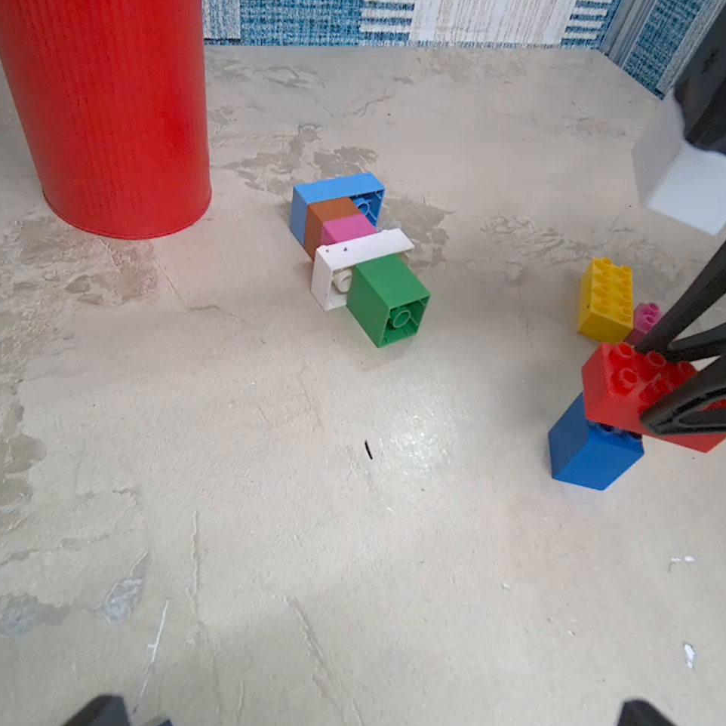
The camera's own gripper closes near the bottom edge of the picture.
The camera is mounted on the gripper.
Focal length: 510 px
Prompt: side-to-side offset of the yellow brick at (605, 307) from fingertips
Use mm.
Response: Something like 158 mm to the right.

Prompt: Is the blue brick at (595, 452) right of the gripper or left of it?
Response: Right!

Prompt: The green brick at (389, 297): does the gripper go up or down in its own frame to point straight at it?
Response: Shift up.

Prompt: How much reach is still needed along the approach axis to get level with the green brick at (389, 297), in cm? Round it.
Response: 24 cm along the approach axis.

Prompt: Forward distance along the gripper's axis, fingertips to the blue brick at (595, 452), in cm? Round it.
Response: Estimated 17 cm.

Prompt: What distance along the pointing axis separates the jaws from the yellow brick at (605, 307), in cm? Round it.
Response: Close to 30 cm.

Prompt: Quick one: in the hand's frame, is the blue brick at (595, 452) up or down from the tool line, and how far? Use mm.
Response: Shift 39 mm down.

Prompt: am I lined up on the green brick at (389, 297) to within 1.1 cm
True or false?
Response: False.

